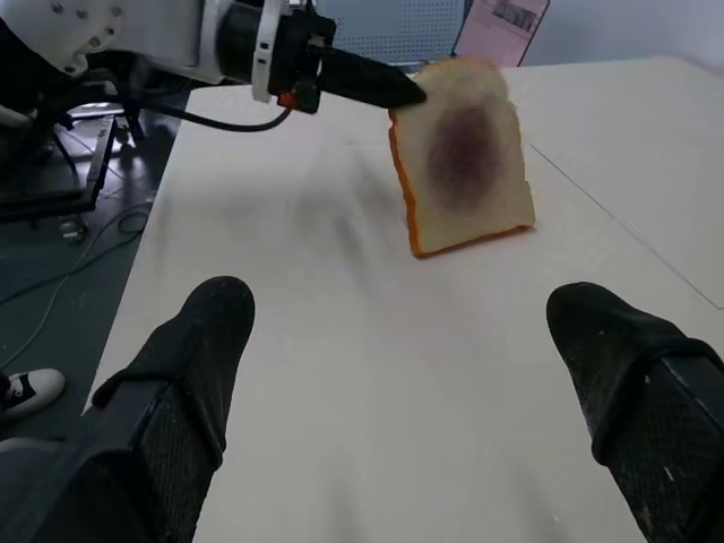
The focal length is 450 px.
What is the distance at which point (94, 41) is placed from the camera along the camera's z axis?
0.248m

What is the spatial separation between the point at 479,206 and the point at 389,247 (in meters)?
0.074

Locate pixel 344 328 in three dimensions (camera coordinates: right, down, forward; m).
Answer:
(-0.009, 0.036, 0.277)

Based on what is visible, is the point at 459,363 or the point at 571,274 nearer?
the point at 459,363

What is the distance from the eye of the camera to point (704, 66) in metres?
0.677

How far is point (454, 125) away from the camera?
312 mm

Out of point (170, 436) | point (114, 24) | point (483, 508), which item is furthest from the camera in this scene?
point (114, 24)

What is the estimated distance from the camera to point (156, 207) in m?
0.388

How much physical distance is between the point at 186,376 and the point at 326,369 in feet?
0.625

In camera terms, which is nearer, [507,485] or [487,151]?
[507,485]

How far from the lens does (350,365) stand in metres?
0.253

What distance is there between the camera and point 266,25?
0.259 meters

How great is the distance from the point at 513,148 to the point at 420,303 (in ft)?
0.458

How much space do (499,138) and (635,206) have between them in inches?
6.20

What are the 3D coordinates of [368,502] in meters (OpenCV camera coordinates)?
(0.004, 0.102, 0.193)

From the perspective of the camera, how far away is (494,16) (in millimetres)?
1015

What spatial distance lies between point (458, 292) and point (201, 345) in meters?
0.248

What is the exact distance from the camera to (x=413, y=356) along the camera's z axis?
25.8cm

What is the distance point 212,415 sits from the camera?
0.244ft

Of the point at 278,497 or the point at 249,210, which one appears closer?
the point at 278,497

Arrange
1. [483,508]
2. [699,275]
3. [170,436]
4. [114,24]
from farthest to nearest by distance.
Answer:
[699,275] > [114,24] > [483,508] > [170,436]

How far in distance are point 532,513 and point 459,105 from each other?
0.820 feet

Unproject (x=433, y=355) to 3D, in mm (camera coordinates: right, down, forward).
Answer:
(44, 50, 259)
